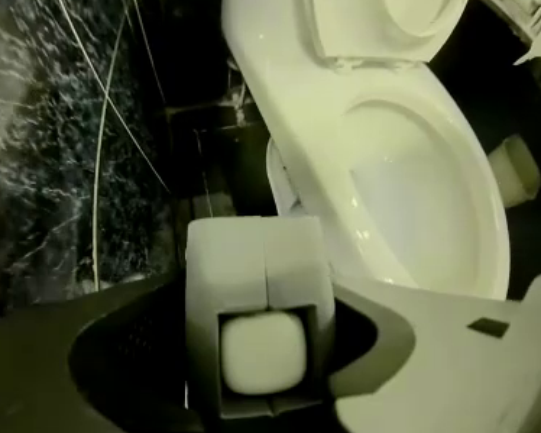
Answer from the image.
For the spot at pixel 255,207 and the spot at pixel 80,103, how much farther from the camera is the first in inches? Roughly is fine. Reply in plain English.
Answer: Something like 21 inches.
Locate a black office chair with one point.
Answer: I don't see the black office chair anywhere in the frame.
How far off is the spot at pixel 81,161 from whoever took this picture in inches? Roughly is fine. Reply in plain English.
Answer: Roughly 5 inches.
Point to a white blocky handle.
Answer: 258,274
